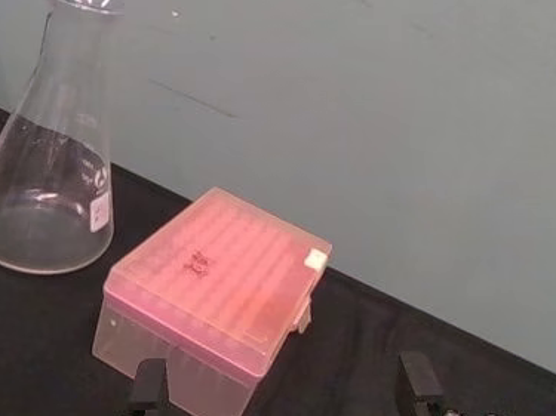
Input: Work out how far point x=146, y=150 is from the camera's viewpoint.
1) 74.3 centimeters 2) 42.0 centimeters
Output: 1)
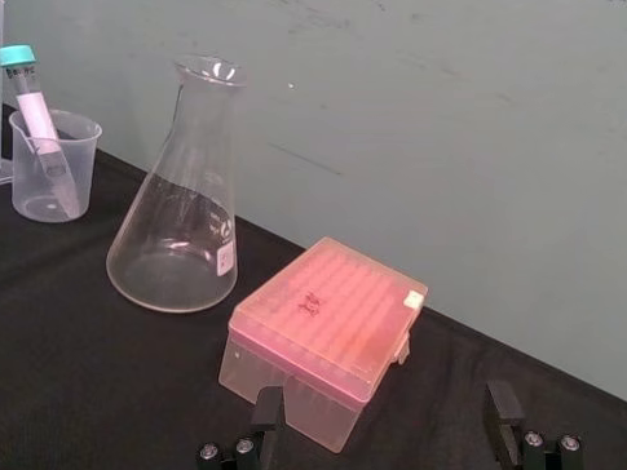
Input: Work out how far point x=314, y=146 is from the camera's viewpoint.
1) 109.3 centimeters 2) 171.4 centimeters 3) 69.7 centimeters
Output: 3)
